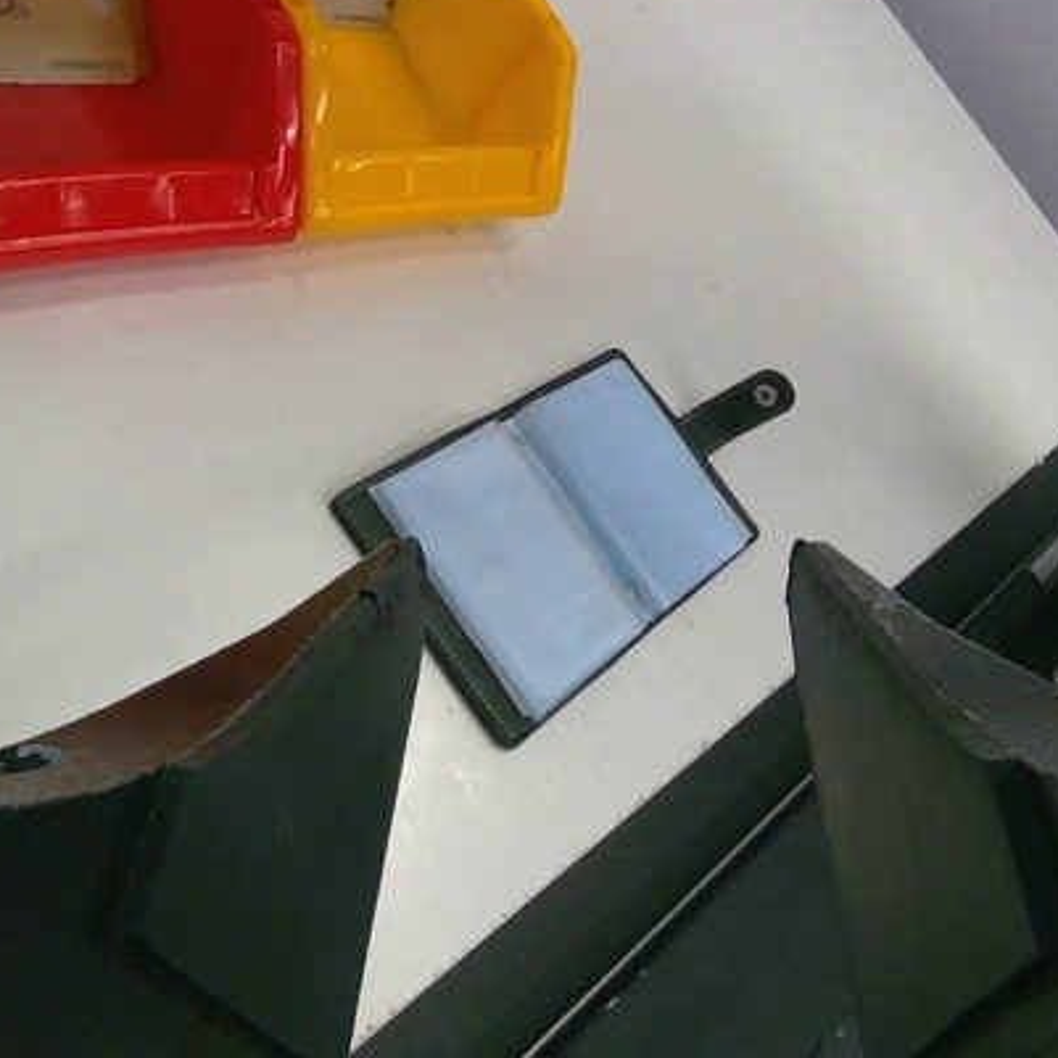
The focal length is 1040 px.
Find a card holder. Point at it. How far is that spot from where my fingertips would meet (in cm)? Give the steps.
Where the fingertips would meet: pixel (603, 560), depth ≈ 14.9 cm
Card holder: pixel (571, 515), depth ≈ 38.8 cm
Ahead = object depth − fingertip depth = 38.8 − 14.9 = 23.9 cm
Right of the fingertips ≈ -1.5 cm
Down from the fingertips ≈ 1.1 cm
Total distance = √(ahead² + right² + down²) = √(23.9² + (-1.5)² + 1.1²) = 24.0 cm
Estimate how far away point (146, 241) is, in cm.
32.0
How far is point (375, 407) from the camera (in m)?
0.374
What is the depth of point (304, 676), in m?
0.094
